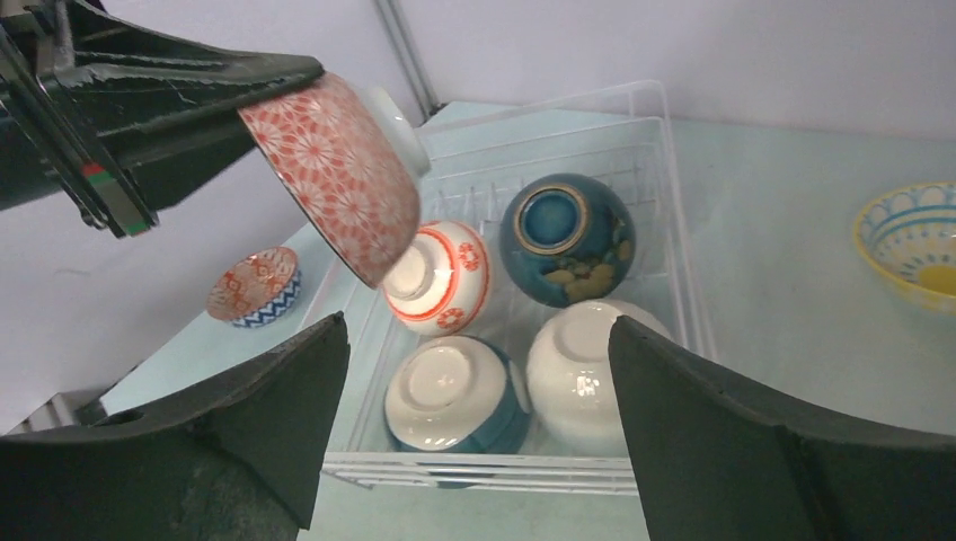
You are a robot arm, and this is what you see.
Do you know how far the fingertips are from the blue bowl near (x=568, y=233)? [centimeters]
25.5 centimeters

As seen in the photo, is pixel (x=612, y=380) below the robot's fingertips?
Yes

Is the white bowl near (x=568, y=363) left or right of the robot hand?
Right

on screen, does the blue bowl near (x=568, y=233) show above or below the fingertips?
Above

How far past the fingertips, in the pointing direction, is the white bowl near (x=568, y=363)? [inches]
3.0 inches

